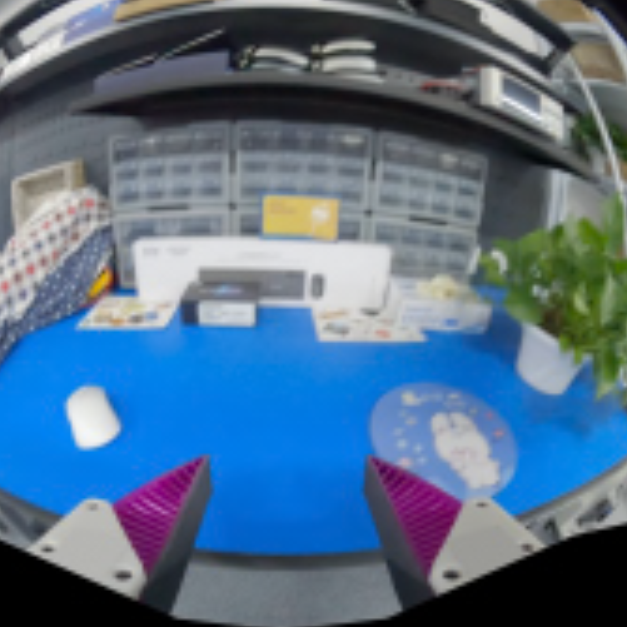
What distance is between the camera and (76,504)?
227mm

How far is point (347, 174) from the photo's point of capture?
0.635 metres

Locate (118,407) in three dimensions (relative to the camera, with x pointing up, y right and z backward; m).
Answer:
(-0.124, -0.260, -0.371)

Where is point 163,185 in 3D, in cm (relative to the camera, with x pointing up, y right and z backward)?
(28.0, -31.4, -61.4)

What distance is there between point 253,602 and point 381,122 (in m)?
1.426

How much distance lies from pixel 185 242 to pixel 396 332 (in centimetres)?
44.9

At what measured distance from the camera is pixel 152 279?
633mm

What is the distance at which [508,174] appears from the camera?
2.588ft

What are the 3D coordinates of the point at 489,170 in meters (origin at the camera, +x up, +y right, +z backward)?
(0.418, 0.521, -0.785)

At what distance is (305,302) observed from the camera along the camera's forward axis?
2.233 feet

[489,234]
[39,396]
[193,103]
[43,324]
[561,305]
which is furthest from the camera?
[489,234]

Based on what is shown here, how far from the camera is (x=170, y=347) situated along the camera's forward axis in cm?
51.4

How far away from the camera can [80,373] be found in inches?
16.51

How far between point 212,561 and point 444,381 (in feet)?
1.383

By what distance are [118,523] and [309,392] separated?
1.253ft

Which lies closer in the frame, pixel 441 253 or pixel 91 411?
pixel 91 411

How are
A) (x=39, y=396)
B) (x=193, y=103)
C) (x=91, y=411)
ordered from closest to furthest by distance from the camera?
(x=91, y=411), (x=39, y=396), (x=193, y=103)

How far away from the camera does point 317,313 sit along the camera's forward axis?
668 millimetres

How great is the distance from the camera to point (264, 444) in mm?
354

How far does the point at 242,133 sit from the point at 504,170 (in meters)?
0.745

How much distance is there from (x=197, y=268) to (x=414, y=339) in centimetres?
45.0

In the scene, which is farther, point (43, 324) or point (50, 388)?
point (43, 324)

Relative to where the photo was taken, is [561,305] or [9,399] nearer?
[9,399]
